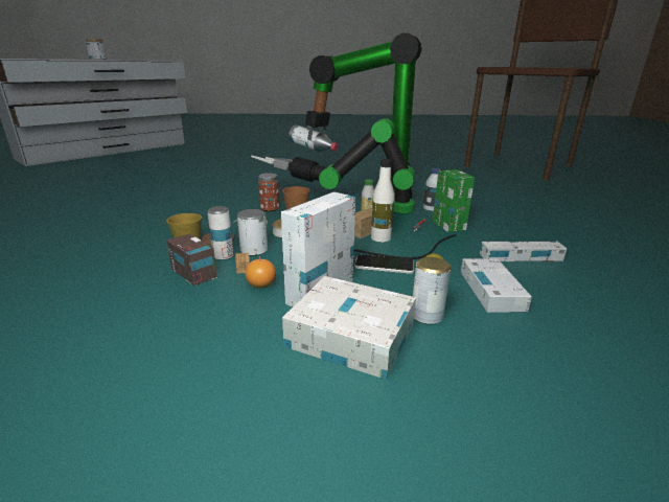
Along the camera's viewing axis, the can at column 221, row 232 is 1012 mm out.
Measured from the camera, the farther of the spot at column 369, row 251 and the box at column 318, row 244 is the spot at column 369, row 251.
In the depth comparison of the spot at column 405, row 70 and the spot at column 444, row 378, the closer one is the spot at column 444, row 378.
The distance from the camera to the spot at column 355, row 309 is 731 mm.
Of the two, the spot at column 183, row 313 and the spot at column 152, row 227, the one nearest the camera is the spot at column 183, row 313.
